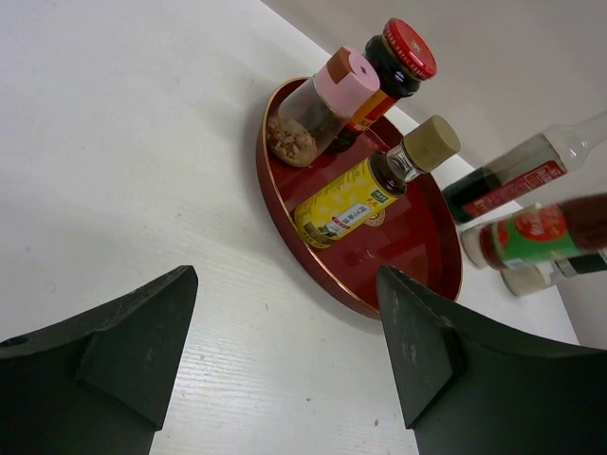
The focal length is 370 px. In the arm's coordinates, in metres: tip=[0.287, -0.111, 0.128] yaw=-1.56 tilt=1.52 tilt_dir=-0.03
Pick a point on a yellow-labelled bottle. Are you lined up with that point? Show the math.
Yellow-labelled bottle: pixel (376, 182)
Spot straight below the gripper: (171, 347)
Gap right in the picture ≈ 0.080 m
Gap up in the picture ≈ 0.101 m
Picture right, in the arm's axes = (cos(yaw), sin(yaw)) = (cos(-1.56), sin(-1.56)) = (0.011, -1.000)
Picture up, in the arm's axes = (-sin(yaw), cos(yaw)) = (1.000, 0.011)
Move = gap right × picture right + gap up × picture up = 0.080 × (0.011, -1.000) + 0.101 × (1.000, 0.011) = (0.102, -0.079) m
Goal = tip + move = (0.287, -0.111) + (0.102, -0.079) = (0.389, -0.190) m
Distance to move = √(0.102² + (-0.079)²) = 0.129 m
Lined up (within 0.02 m)? 0.129 ≥ 0.02, so no
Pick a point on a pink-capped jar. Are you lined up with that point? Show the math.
Pink-capped jar: pixel (315, 113)
Spot straight below the gripper: (171, 347)
Gap right in the picture ≈ 0.060 m
Gap up in the picture ≈ 0.198 m
Picture right, in the arm's axes = (cos(yaw), sin(yaw)) = (cos(-1.56), sin(-1.56)) = (0.011, -1.000)
Picture up, in the arm's axes = (-sin(yaw), cos(yaw)) = (1.000, 0.011)
Move = gap right × picture right + gap up × picture up = 0.060 × (0.011, -1.000) + 0.198 × (1.000, 0.011) = (0.199, -0.058) m
Goal = tip + move = (0.287, -0.111) + (0.199, -0.058) = (0.486, -0.169) m
Distance to move = √(0.199² + (-0.058)²) = 0.207 m
Lined up (within 0.02 m)? 0.207 ≥ 0.02, so no
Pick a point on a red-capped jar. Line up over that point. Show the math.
Red-capped jar: pixel (401, 57)
Spot straight below the gripper: (171, 347)
Gap right in the picture ≈ 0.102 m
Gap up in the picture ≈ 0.237 m
Picture right, in the arm's axes = (cos(yaw), sin(yaw)) = (cos(-1.56), sin(-1.56)) = (0.011, -1.000)
Picture up, in the arm's axes = (-sin(yaw), cos(yaw)) = (1.000, 0.011)
Move = gap right × picture right + gap up × picture up = 0.102 × (0.011, -1.000) + 0.237 × (1.000, 0.011) = (0.238, -0.099) m
Goal = tip + move = (0.287, -0.111) + (0.238, -0.099) = (0.525, -0.210) m
Distance to move = √(0.238² + (-0.099)²) = 0.258 m
Lined up before the move (within 0.02 m)? 0.258 ≥ 0.02, so no
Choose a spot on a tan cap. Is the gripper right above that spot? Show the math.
Tan cap: pixel (432, 142)
Spot straight below the gripper: (171, 347)
Gap right in the picture ≈ 0.083 m
Gap up in the picture ≈ 0.103 m
Picture right, in the arm's axes = (cos(yaw), sin(yaw)) = (cos(-1.56), sin(-1.56)) = (0.011, -1.000)
Picture up, in the arm's axes = (-sin(yaw), cos(yaw)) = (1.000, 0.011)
Move = gap right × picture right + gap up × picture up = 0.083 × (0.011, -1.000) + 0.103 × (1.000, 0.011) = (0.104, -0.082) m
Goal = tip + move = (0.287, -0.111) + (0.104, -0.082) = (0.391, -0.193) m
Distance to move = √(0.104² + (-0.082)²) = 0.132 m
Lined up (within 0.02 m)? 0.132 ≥ 0.02, so no
